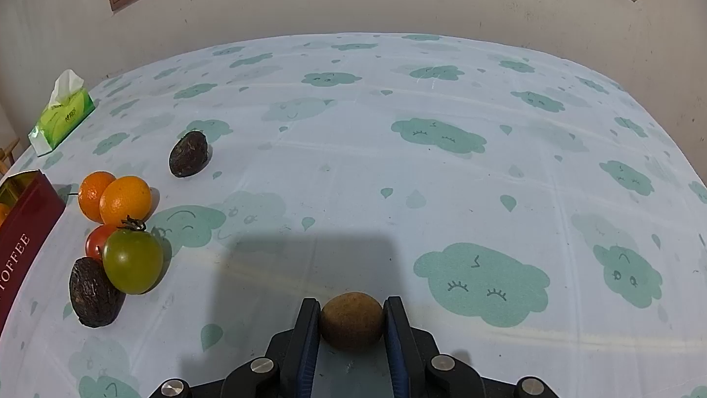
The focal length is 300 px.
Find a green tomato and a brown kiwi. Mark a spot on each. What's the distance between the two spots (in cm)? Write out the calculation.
Green tomato: pixel (132, 261), depth ≈ 12.4 cm
Brown kiwi: pixel (352, 320), depth ≈ 10.8 cm
Difference across the image ≈ 11.4 cm
Depth difference = 12.4 - 10.8 = 1.6 cm
Straight-line distance = √(difference across the image² + depth difference²) = √(11.4² + 1.6²) = 11.5 cm
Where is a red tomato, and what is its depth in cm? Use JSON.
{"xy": [97, 241], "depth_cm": 13.4}
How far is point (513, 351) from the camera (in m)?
0.11
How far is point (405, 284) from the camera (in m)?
0.14
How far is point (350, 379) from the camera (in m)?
0.11
